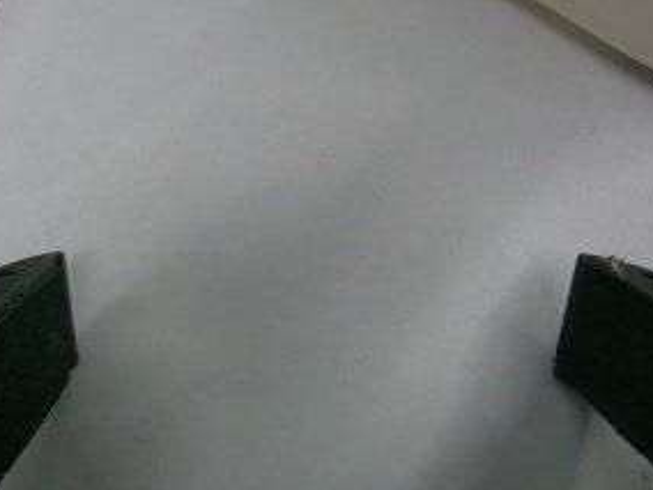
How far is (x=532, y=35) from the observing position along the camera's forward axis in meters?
0.140

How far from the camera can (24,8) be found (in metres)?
0.130

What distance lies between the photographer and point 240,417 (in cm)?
9.3

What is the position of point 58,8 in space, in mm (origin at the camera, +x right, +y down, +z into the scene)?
(-75, -66, 131)

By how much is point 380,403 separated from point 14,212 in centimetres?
8.8

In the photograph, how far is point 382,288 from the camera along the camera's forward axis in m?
0.106

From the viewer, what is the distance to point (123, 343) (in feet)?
0.314

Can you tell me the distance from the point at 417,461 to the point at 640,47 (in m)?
0.111

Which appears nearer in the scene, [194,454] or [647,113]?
[194,454]

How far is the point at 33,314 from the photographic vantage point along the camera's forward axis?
0.226ft

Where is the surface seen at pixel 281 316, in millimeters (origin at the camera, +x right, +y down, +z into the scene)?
(-9, 14, 102)

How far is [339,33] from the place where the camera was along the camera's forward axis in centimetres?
13.5

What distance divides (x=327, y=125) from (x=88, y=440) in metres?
0.086

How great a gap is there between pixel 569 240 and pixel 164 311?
0.290ft

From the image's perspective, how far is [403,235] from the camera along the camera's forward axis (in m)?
0.112

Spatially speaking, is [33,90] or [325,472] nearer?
[325,472]

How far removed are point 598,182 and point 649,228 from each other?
14 millimetres

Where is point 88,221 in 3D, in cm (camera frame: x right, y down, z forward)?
(-5.3, -0.5, 10.5)

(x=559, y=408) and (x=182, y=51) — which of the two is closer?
(x=559, y=408)

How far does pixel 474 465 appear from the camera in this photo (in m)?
0.094
